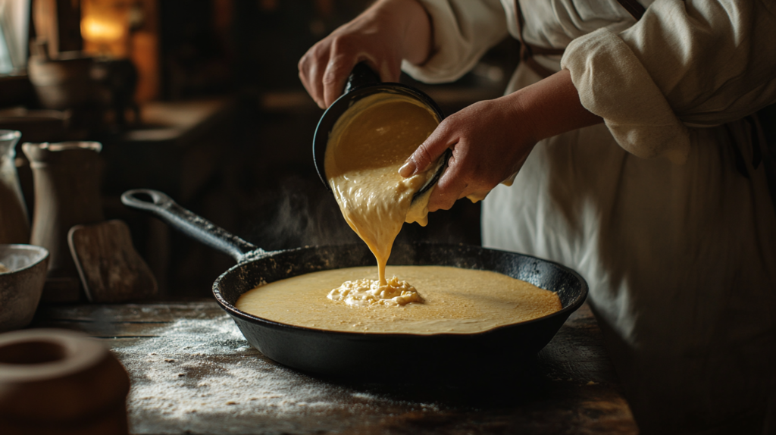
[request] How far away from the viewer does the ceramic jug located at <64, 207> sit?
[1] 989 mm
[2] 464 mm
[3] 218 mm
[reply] 1
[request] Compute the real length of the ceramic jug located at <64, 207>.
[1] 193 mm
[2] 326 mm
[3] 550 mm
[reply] 1
